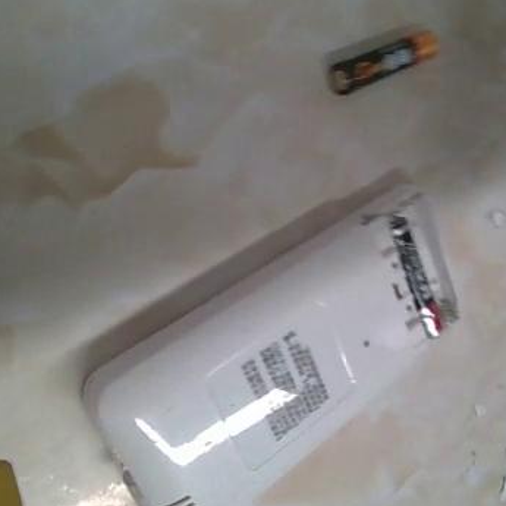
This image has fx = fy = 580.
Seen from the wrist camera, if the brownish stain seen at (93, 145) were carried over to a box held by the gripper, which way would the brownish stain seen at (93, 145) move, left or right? right
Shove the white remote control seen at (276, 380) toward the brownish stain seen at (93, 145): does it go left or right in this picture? left
